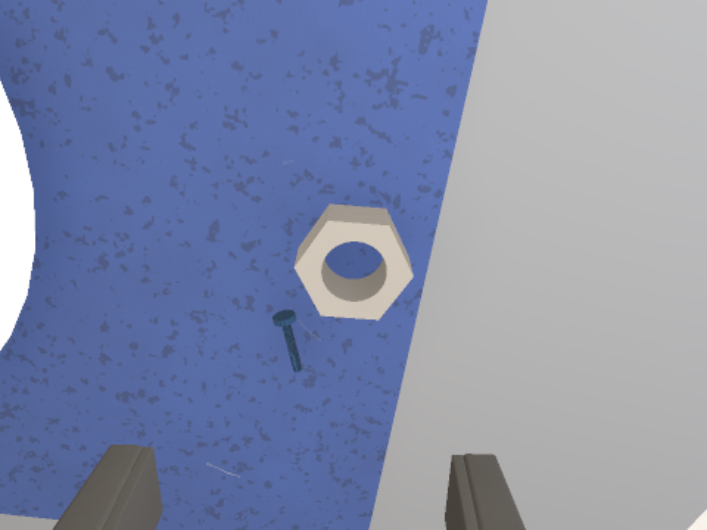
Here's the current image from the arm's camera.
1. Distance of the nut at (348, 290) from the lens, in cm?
23.3 cm
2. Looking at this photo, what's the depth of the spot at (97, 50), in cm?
20.9 cm
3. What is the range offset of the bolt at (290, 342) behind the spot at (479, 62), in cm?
3.6 cm
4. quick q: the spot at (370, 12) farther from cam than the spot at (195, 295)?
no
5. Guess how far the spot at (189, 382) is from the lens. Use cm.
26.3 cm
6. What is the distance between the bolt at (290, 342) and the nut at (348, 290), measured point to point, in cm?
3.6 cm
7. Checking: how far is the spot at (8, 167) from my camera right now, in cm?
21.0 cm
